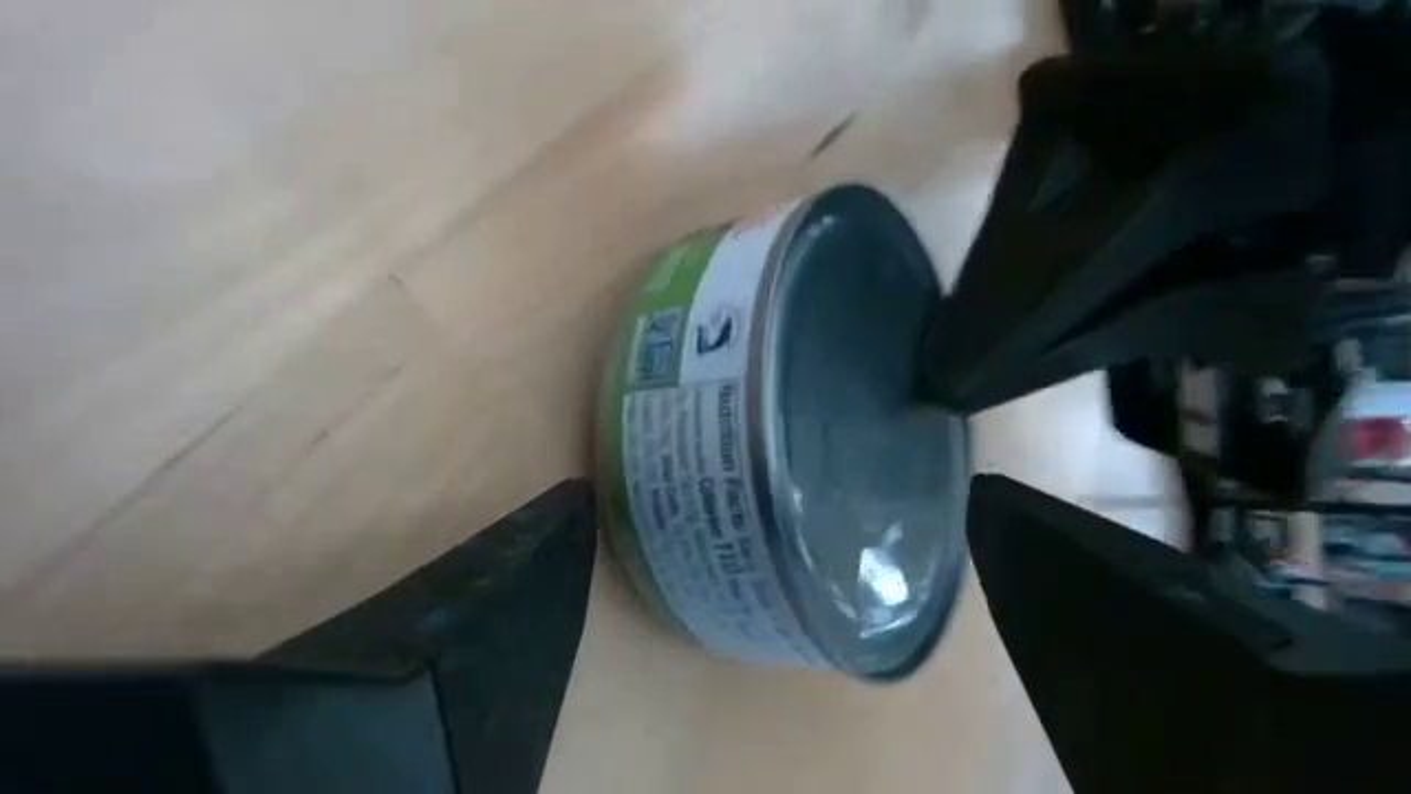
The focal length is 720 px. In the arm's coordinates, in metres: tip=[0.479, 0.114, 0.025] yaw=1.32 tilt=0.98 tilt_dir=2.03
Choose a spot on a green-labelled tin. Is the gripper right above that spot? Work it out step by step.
Green-labelled tin: at (785, 470)
Where the gripper would land: (774, 520)
Offset right in the picture ~ -0.007 m
Offset up in the picture ~ 0.006 m
Picture right, in the arm's axes = (cos(yaw), sin(yaw)) = (cos(1.32), sin(1.32)) = (0.248, 0.969)
Picture up, in the arm's axes = (-sin(yaw), cos(yaw)) = (-0.969, 0.248)
Move = offset right * picture right + offset up * picture up = -0.007 * (0.248, 0.969) + 0.006 * (-0.969, 0.248) = (-0.008, -0.005) m
New position = tip + move = (0.479, 0.114) + (-0.008, -0.005) = (0.471, 0.109) m
Distance to move = sqrt((-0.008)**2 + (-0.005)**2) = 0.009 m
Lined up (within 0.02 m)? 0.009 < 0.02, so yes
